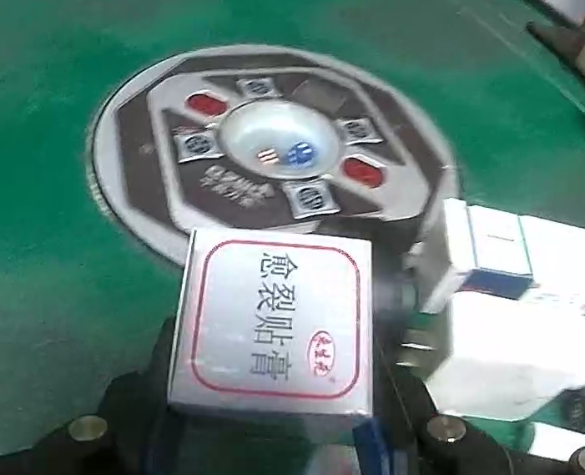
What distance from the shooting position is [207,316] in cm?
8.7

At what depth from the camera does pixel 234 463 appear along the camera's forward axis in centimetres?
15.4

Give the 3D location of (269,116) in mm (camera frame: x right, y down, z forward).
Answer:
(-12, -65, 273)

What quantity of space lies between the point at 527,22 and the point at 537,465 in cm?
50.1

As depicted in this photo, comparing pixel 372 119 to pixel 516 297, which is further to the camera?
pixel 372 119

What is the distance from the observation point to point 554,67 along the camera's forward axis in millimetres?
402

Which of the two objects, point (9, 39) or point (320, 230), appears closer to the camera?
point (320, 230)

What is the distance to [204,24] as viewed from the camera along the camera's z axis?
0.33 m

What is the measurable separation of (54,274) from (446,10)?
412mm

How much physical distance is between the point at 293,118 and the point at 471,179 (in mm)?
104

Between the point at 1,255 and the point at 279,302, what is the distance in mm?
151

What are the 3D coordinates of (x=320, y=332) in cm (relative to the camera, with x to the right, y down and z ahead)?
(0.5, 1.6, 8.4)

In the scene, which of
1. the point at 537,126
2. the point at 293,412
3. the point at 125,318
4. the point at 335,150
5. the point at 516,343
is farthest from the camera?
the point at 537,126

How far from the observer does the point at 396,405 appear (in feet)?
0.28

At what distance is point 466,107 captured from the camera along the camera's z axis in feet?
1.05

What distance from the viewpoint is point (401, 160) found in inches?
10.57

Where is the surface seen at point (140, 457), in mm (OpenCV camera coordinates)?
(-23, 35, 74)

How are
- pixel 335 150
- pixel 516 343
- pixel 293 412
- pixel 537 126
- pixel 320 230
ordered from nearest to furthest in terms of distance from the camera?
pixel 293 412
pixel 516 343
pixel 320 230
pixel 335 150
pixel 537 126

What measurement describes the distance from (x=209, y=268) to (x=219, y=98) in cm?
20.3

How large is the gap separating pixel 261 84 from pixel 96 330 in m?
0.18

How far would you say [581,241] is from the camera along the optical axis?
0.658 feet

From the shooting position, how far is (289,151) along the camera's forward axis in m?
0.26

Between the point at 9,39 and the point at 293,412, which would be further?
the point at 9,39
